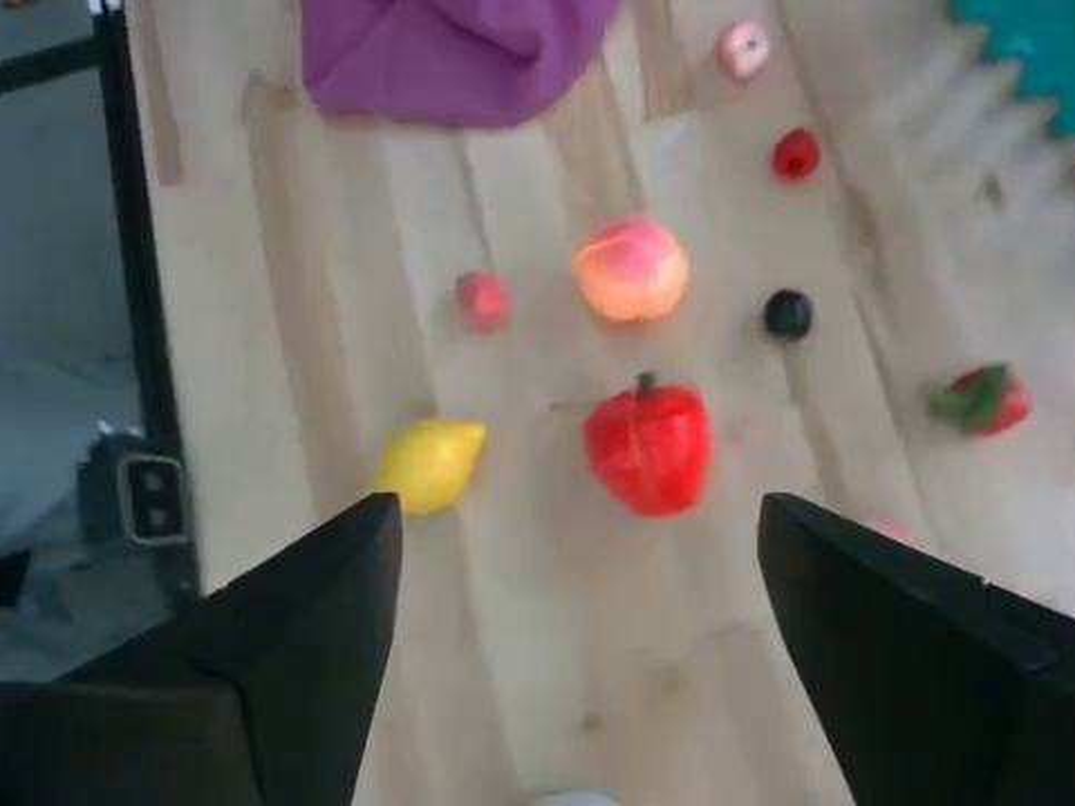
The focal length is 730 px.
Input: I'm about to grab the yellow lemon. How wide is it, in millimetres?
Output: About 45 millimeters
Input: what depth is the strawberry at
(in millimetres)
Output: About 325 millimeters
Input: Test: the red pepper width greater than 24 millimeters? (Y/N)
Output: Y
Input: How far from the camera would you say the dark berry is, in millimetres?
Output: About 353 millimeters
